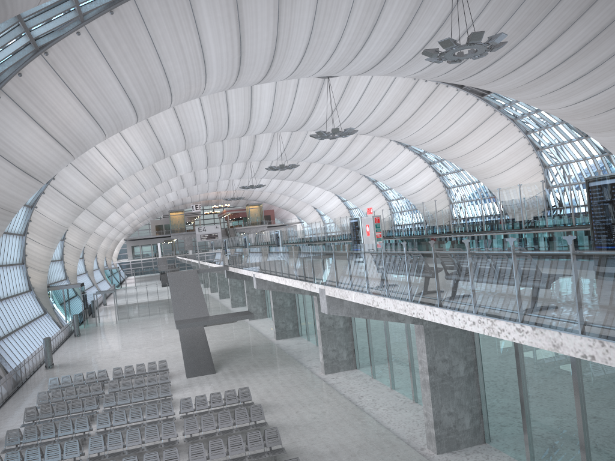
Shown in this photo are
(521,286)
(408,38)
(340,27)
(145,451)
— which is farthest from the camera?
(408,38)

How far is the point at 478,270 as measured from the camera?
286 inches

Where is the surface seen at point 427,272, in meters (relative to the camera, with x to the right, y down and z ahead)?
(1.95, 0.68, 8.64)

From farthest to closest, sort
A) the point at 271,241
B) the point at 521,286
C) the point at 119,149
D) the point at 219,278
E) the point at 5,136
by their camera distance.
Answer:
the point at 219,278
the point at 271,241
the point at 119,149
the point at 5,136
the point at 521,286

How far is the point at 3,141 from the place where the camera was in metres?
24.2

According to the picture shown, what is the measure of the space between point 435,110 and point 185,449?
41.2m

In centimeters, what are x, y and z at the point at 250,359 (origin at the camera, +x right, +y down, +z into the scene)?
(-307, 696, 2878)

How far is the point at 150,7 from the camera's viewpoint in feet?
76.9

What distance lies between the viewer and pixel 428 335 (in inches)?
584

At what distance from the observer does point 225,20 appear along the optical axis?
25.8 m

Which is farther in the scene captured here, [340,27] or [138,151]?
[138,151]

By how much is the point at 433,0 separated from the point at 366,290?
22.9 m

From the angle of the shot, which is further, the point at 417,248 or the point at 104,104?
the point at 104,104

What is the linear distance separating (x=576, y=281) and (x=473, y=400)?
1064 cm

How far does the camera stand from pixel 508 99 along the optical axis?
47735 mm

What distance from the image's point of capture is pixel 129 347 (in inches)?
1431

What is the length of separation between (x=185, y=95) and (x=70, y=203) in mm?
18683

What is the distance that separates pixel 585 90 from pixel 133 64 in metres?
29.8

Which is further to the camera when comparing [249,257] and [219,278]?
[219,278]

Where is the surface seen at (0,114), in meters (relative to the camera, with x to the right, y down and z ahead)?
(-13.43, -5.05, 23.28)

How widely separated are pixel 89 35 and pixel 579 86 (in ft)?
102

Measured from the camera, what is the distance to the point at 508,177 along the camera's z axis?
5607 centimetres

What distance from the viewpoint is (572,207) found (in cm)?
1373
